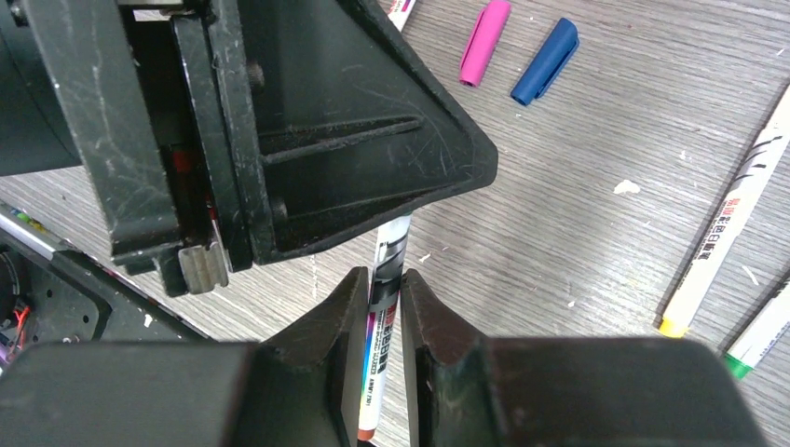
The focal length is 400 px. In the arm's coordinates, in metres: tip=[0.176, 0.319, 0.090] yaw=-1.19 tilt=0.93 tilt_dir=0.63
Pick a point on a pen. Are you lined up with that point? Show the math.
Pen: at (766, 151)
Where the gripper would land if lowered straight down: (382, 277)
Gap right in the image ≈ 0.148 m
Gap up in the image ≈ 0.052 m
Image right, in the arm's axes = (cos(yaw), sin(yaw)) = (cos(-1.19), sin(-1.19)) = (0.372, -0.928)
Image up, in the arm's axes = (-sin(yaw), cos(yaw)) = (0.928, 0.372)
Move = gap right × image right + gap up × image up = 0.148 × (0.372, -0.928) + 0.052 × (0.928, 0.372) = (0.103, -0.118) m
New position = tip + move = (0.176, 0.319) + (0.103, -0.118) = (0.279, 0.201) m
Length of the move = √(0.103² + (-0.118)²) = 0.157 m
Lined up (within 0.02 m)? 0.157 ≥ 0.02, so no
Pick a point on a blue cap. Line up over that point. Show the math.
Blue cap: at (561, 46)
Where the gripper would land if lowered straight down: (382, 277)
Gap right in the image ≈ 0.068 m
Gap up in the image ≈ 0.105 m
Image right, in the arm's axes = (cos(yaw), sin(yaw)) = (cos(-1.19), sin(-1.19)) = (0.372, -0.928)
Image up, in the arm's axes = (-sin(yaw), cos(yaw)) = (0.928, 0.372)
Move = gap right × image right + gap up × image up = 0.068 × (0.372, -0.928) + 0.105 × (0.928, 0.372) = (0.123, -0.024) m
New position = tip + move = (0.176, 0.319) + (0.123, -0.024) = (0.299, 0.295) m
Length of the move = √(0.123² + (-0.024)²) = 0.125 m
Lined up before the move (within 0.02 m)? 0.125 ≥ 0.02, so no
